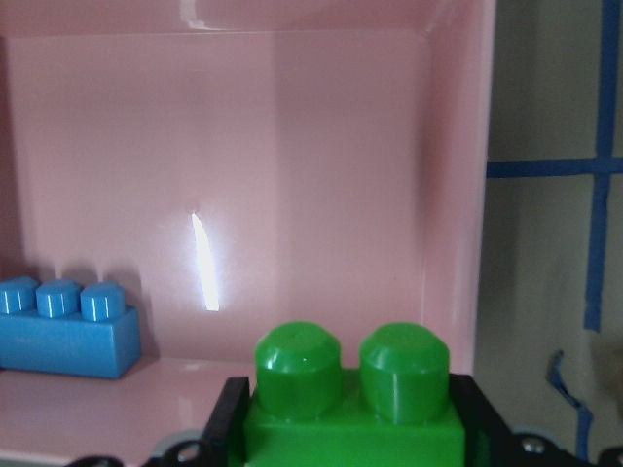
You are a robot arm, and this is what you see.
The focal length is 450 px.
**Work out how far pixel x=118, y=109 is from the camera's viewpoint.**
~298 mm

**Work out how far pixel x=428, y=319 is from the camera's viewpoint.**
~279 mm

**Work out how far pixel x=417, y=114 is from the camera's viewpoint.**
~277 mm

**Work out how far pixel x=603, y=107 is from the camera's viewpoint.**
~267 mm

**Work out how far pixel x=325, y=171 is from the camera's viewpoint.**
~289 mm

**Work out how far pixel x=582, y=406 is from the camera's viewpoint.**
~298 mm

